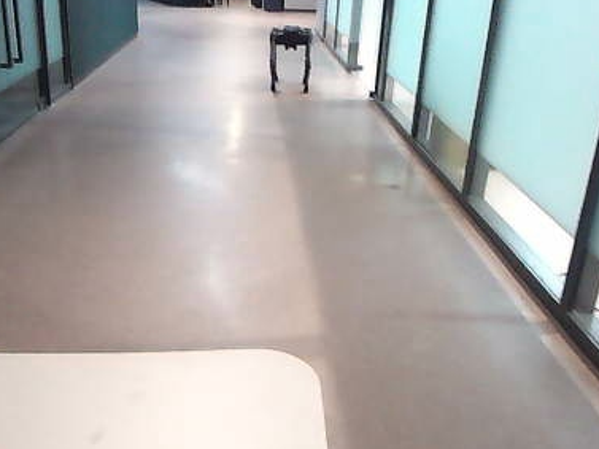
Measured from the camera, pixel <243, 0> is 7.90 m away.
Along the camera's viewing axis, pixel <197, 307> is 2.19 m out.
Seen from the camera, pixel <234, 338> lies at a depth of 2.02 m.
Pixel <415, 83> is farther from the camera than pixel <57, 313> by 2.06 m.
Pixel <488, 149> lies at a distance from pixel <234, 338> of about 1.46 m.
Pixel <488, 149> appears at a camera distance of 2.97 m.
Judging by eye, pixel <310, 168> is 3.66 m from the camera.
